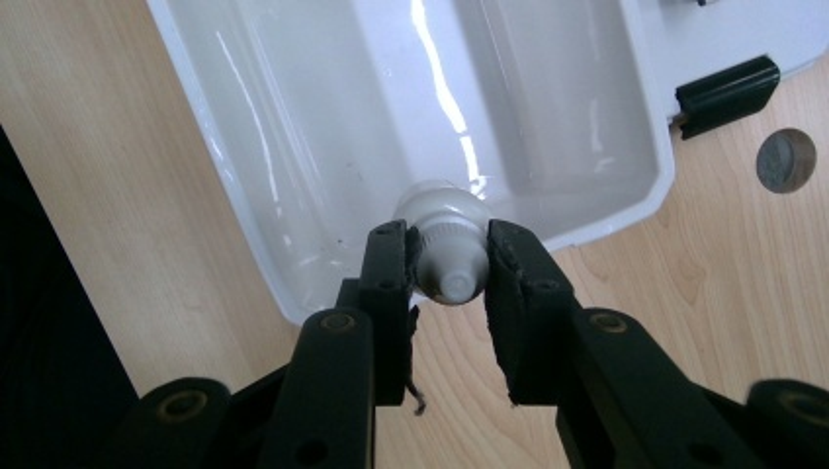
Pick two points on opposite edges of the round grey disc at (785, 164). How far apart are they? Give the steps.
Physical size ≈ 4.9 cm
Endpoints: (785, 127), (785, 192)
Size in the image = 192 − 127 = 65 px
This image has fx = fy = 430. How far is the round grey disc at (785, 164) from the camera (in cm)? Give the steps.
Depth = focal length × physical size ÷ size in the image = 430 × 4.9 ÷ 65 = 32.4 cm
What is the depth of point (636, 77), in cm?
18.6
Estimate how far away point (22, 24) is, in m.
0.262
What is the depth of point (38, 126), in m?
0.270
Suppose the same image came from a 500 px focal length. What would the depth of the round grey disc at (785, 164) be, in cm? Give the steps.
Depth = focal length × physical size ÷ size in the image = 500 × 4.9 ÷ 65 = 37.7 cm
